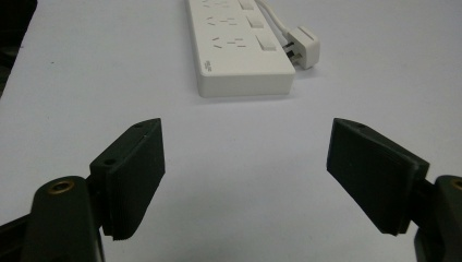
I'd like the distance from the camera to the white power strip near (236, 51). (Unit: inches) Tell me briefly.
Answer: That's 8.7 inches.
